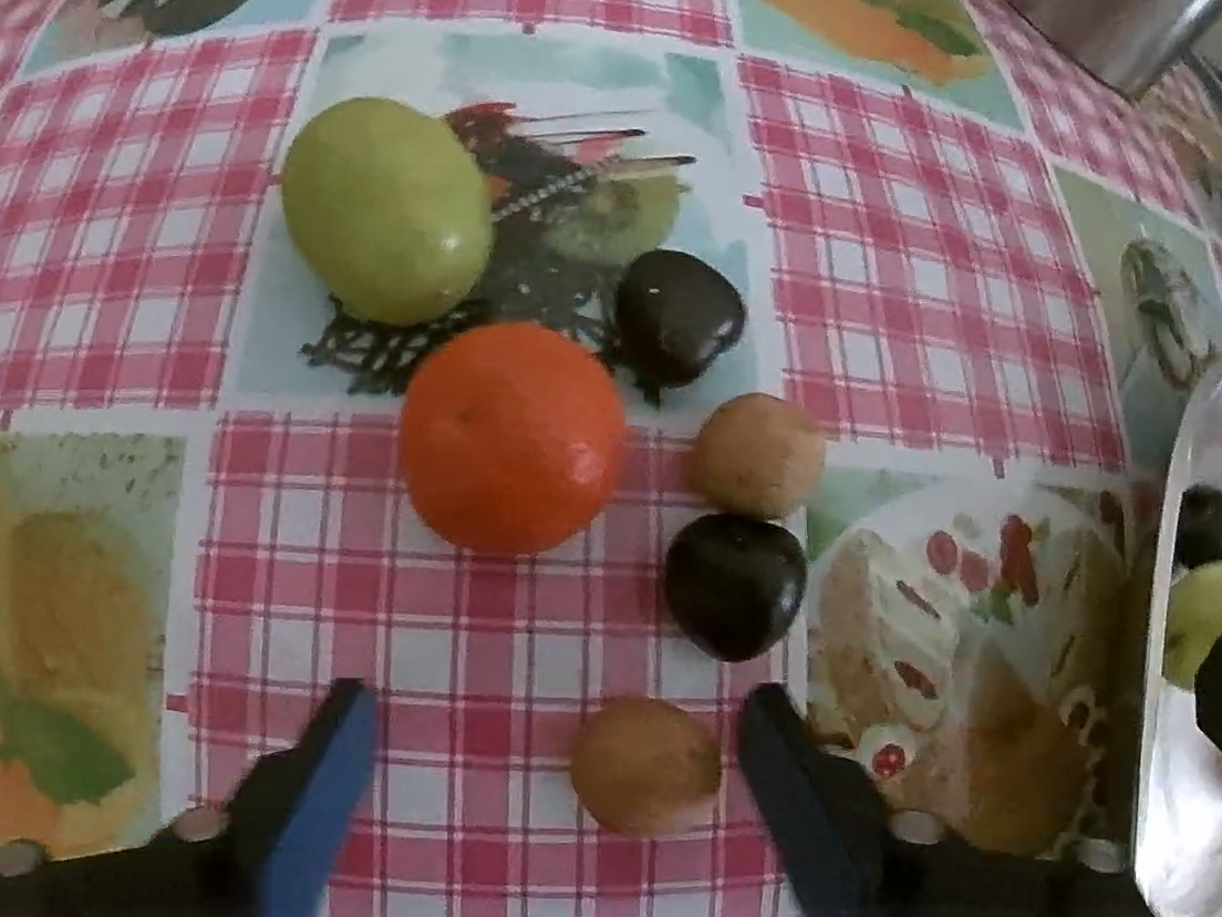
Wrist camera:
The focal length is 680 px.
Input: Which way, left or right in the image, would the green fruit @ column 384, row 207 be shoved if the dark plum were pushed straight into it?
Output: Left
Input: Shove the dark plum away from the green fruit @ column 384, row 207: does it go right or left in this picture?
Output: Right
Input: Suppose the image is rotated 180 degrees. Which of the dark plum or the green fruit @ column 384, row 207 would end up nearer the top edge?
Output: The dark plum
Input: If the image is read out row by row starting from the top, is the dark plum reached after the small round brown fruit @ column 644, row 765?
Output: No
